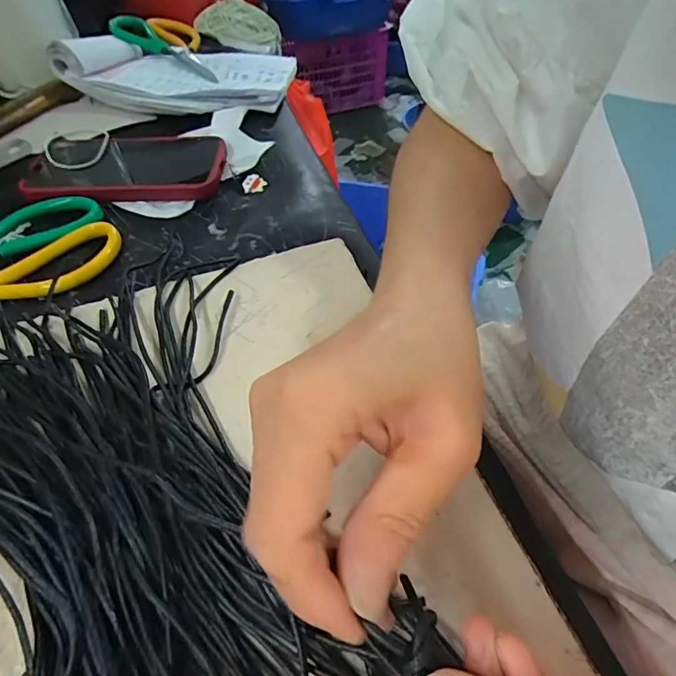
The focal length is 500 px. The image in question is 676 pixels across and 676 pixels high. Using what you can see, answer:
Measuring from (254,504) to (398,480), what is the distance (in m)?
0.043

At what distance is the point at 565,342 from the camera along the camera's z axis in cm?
26.0

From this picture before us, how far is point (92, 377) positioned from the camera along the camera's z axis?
10.85 inches

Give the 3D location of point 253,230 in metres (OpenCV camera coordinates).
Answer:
(-0.066, -0.083, 0.387)

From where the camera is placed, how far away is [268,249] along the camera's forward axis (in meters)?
0.376

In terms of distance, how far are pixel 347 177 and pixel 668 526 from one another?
1786 mm

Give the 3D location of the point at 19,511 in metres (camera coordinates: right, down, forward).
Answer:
(-0.139, 0.076, 0.217)

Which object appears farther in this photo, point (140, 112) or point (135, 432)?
point (140, 112)

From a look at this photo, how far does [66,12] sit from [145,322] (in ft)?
1.616

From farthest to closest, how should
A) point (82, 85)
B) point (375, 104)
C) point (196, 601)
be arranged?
point (375, 104)
point (82, 85)
point (196, 601)

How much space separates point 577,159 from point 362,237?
0.184 m

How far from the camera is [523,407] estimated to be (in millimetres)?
366

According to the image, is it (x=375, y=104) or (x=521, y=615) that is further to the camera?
(x=375, y=104)

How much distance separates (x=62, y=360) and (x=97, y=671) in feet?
0.538

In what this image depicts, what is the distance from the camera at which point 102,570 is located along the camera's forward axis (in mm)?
205

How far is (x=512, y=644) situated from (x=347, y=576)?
0.162 feet

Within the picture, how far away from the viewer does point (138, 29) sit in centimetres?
59.9

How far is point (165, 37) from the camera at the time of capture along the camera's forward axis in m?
0.604

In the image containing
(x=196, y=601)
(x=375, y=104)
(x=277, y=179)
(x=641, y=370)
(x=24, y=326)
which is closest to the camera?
(x=196, y=601)

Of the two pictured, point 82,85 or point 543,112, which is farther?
point 82,85

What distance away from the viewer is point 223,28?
2.084 ft

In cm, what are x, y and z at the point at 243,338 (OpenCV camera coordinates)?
(-5.6, 0.0, 29.5)

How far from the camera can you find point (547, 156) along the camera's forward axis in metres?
0.257
